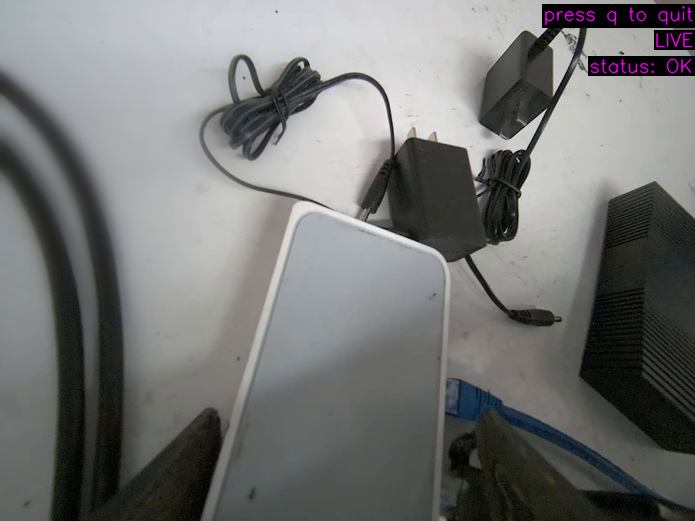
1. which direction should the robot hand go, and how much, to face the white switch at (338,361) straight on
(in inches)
0.1 to the left, 0.6 up
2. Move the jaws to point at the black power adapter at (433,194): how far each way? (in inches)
1.6 to the right, 2.0 up
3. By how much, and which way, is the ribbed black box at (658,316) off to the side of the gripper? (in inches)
6.6 to the right
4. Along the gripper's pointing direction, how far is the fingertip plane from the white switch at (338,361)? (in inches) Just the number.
0.4
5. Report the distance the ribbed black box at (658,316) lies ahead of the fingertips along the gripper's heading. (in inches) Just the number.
2.4
